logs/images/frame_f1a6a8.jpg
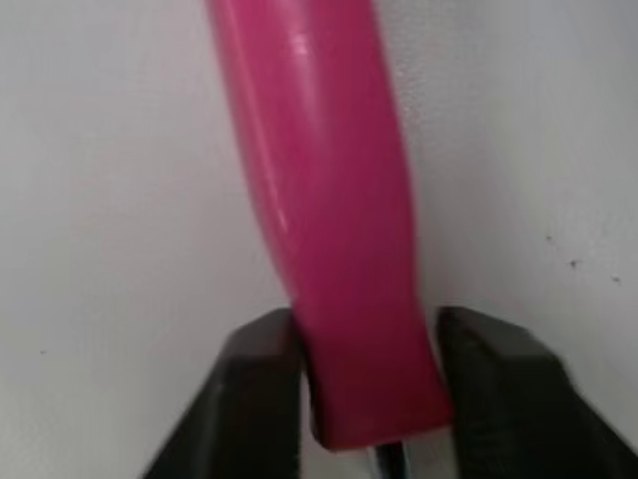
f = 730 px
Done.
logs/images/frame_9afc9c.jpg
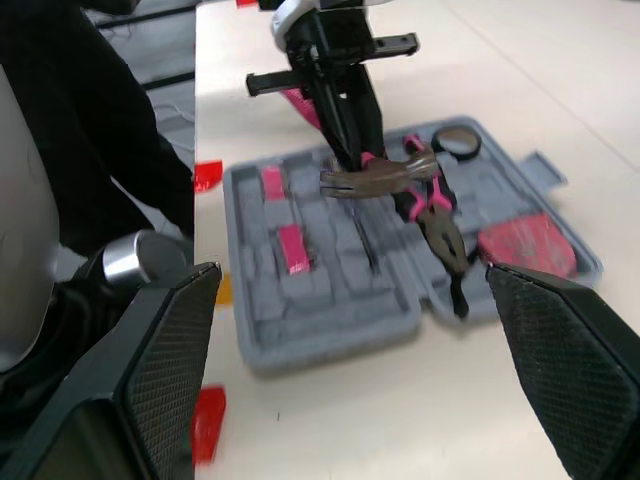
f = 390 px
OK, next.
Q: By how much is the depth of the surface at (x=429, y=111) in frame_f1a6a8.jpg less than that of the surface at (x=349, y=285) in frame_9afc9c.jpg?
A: 6.5 in.
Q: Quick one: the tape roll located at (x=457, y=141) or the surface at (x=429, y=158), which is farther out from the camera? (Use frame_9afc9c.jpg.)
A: The tape roll located at (x=457, y=141).
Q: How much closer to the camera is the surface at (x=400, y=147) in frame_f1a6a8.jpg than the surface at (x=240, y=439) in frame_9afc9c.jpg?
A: 5.4 in.
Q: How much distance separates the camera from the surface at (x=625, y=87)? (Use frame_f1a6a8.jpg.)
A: 4.1 in.
